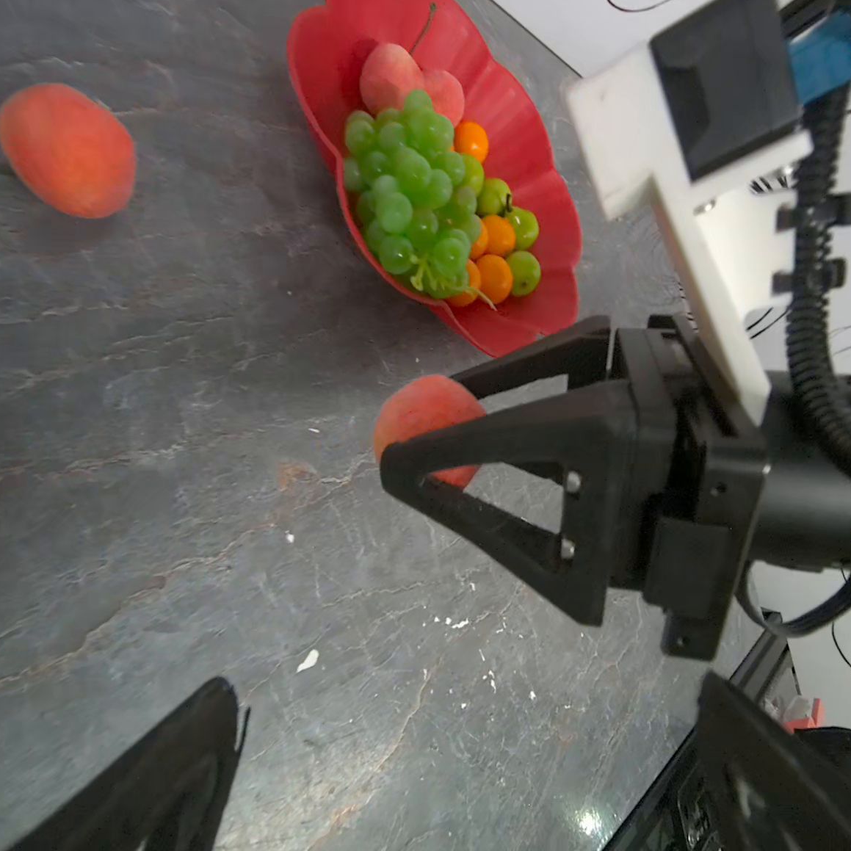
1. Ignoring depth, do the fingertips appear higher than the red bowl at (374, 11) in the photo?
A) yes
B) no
B)
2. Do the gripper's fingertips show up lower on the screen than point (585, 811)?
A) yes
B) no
B)
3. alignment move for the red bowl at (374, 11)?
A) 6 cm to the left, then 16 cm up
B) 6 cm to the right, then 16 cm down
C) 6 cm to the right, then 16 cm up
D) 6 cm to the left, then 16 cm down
A)
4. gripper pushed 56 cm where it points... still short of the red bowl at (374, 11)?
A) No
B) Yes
A)
